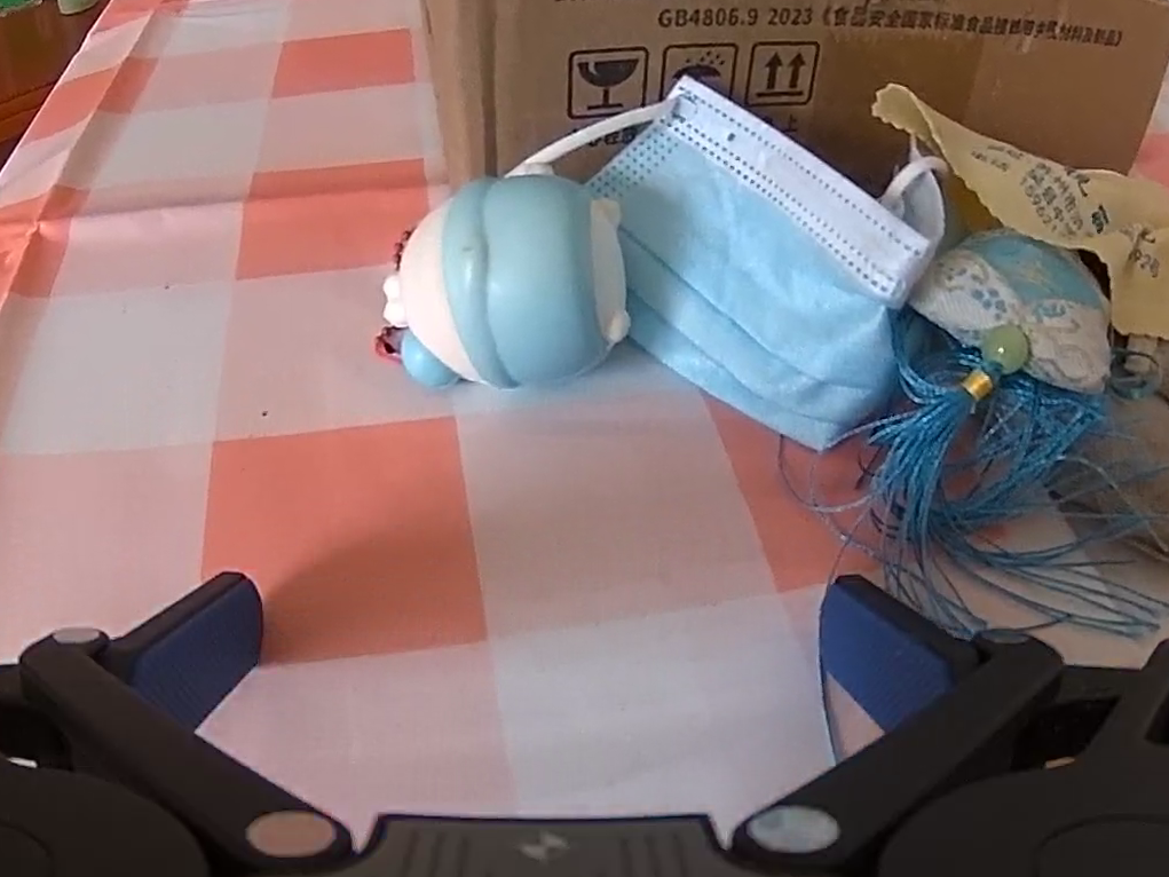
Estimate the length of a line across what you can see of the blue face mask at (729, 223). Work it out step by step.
Physical size ≈ 6.1 cm
Edges: (679, 374), (763, 122)
Size in the image = √((763 − 679)² + (374 − 122)²) = 266 px
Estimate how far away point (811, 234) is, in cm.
16.5
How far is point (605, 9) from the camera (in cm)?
18.8
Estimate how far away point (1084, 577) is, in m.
0.150
